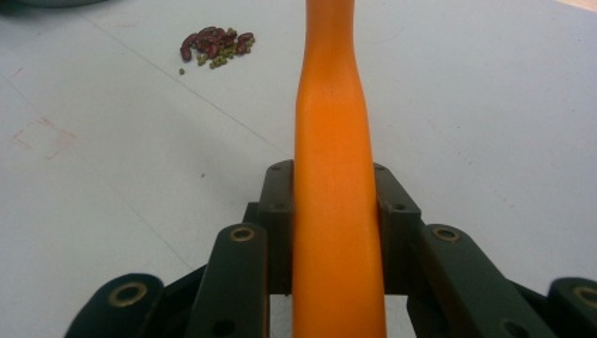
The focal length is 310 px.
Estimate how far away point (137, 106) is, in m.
0.241
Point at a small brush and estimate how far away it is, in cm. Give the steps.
Pixel: (335, 175)
Edge pixels: (293, 170), (374, 168)
Size in pixels = √((374 − 293)² + (170 − 168)²) = 81 px
Physical size ≈ 2.3 cm
Depth = focal length × physical size / size in pixels = 310 × 2.3 / 81 = 8.8 cm
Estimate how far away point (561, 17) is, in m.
0.283
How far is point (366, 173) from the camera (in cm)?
8.7
